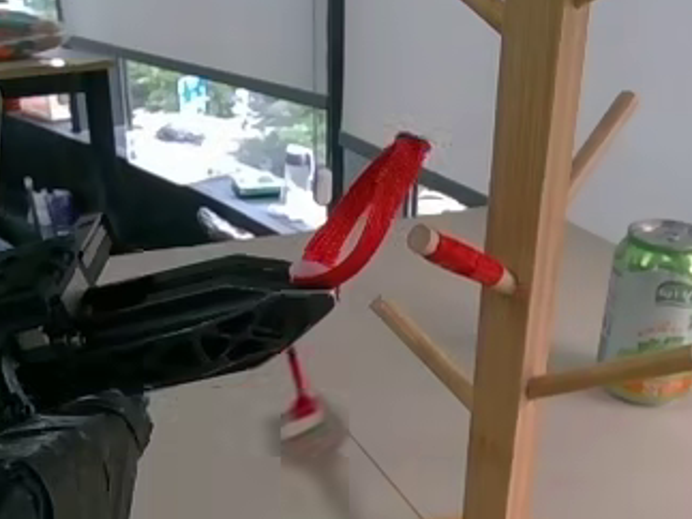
Prompt: How far from the red-marked peg at (461, 254) is the spot at (487, 380) (centimeters)? Format: JSON
Response: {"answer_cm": 6.0}

Prompt: How far is the spot at (95, 335) from where the picture was taken (centimeters)? Format: JSON
Response: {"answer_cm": 25.5}

Prompt: Which one is more distant from the lens: the red-marked peg at (461, 254) or the spot at (268, 511)? Format: JSON
Response: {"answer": "spot at (268, 511)"}

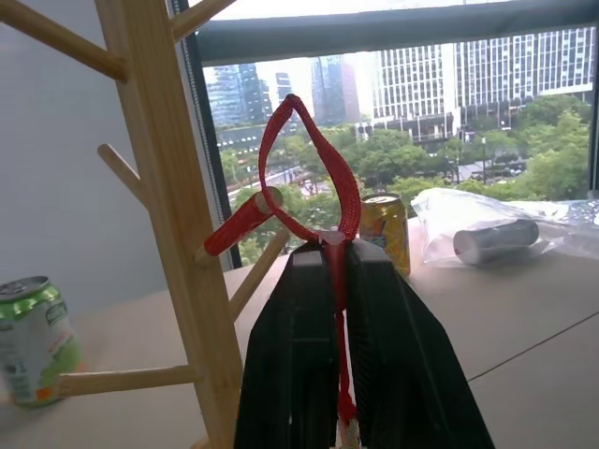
Prompt: How far from the spot at (351, 221) is the spot at (469, 409) (centimeters)? Format: JSON
Response: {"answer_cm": 5.3}

Prompt: How far is the spot at (145, 60) from where the picture was taken (centimeters)? Format: JSON
Response: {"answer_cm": 14.0}

Prompt: Which one is more distant from the lens: the spot at (528, 344) or the spot at (331, 243)? Format: JSON
Response: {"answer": "spot at (528, 344)"}

